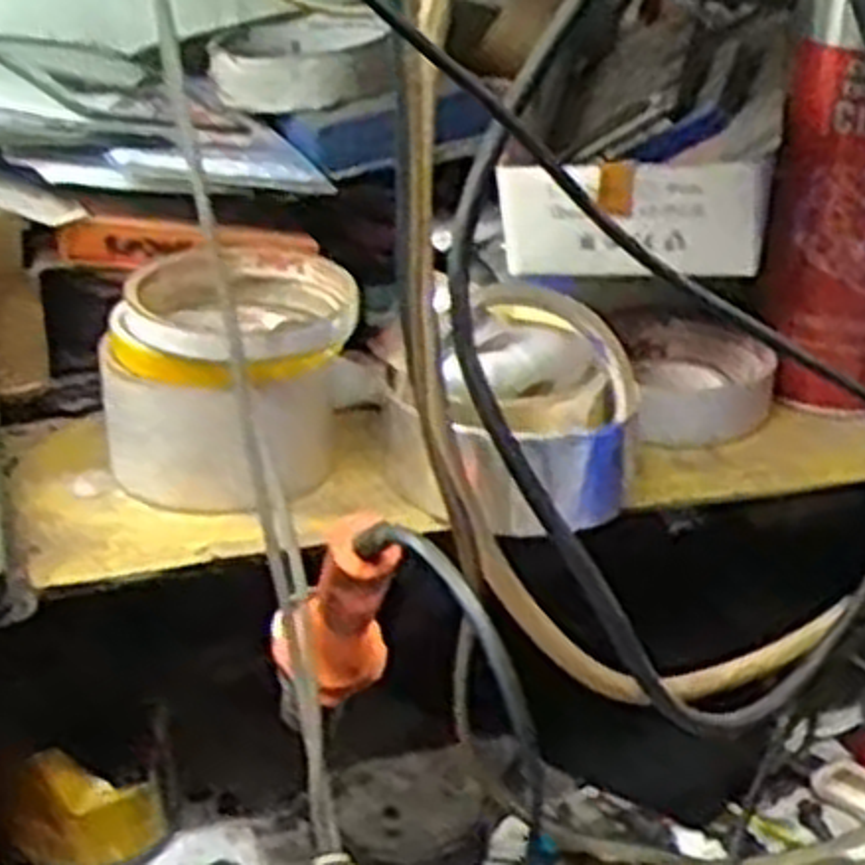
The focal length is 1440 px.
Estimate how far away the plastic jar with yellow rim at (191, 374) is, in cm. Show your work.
Endpoints: (99, 379), (375, 380)
Real size: about 10.5 cm
Size in pixels = sqrt((375 - 99)^2 + (380 - 379)^2) = 276 px
Distance = focal length * real size / size in pixels = 1440 * 10.5 / 276 = 54.8 cm
